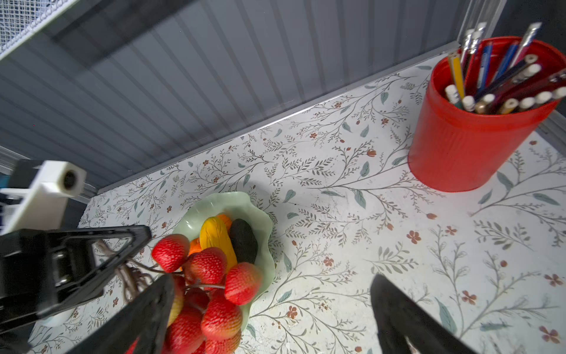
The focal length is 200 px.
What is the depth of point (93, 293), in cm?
19.1
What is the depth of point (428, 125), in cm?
24.3
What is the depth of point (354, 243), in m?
0.31
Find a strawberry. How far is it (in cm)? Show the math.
Pixel: (169, 252)
Edges: (160, 239), (183, 262)
Size in pixels = √((183 - 160)² + (262 - 239)²) = 33 px
Real size ≈ 3.3 cm
Depth = focal length × real size / size in pixels = 200 × 3.3 / 33 = 20.0 cm
